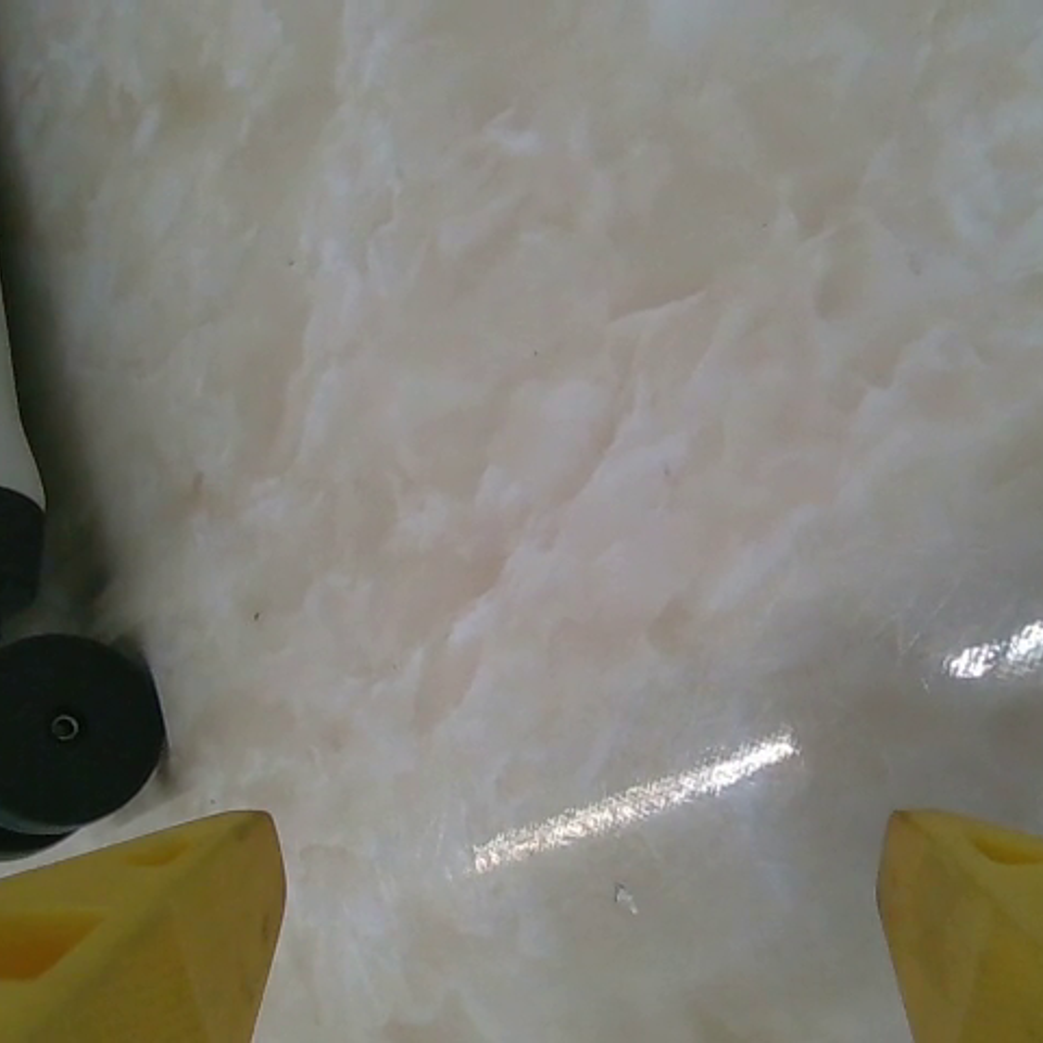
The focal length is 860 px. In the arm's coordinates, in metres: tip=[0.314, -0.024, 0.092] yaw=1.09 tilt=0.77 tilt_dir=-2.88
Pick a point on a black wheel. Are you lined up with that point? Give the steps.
Black wheel: at (51, 739)
Going straight down, the gripper lands at: (814, 749)
Gap right in the picture ≈ -0.206 m
Gap up in the picture ≈ -0.010 m
Picture right, in the arm's axes = (cos(yaw), sin(yaw)) = (cos(1.09), sin(1.09)) = (0.462, 0.887)
Picture up, in the arm's axes = (-sin(yaw), cos(yaw)) = (-0.887, 0.462)
Move = gap right × picture right + gap up × picture up = -0.206 × (0.462, 0.887) + (-0.010) × (-0.887, 0.462) = (-0.086, -0.187) m
Target = tip + move = (0.314, -0.024) + (-0.086, -0.187) = (0.228, -0.211) m
Length of the move = √((-0.086)² + (-0.187)²) = 0.206 m
Lined up (within 0.02 m)? 0.206 ≥ 0.02, so no
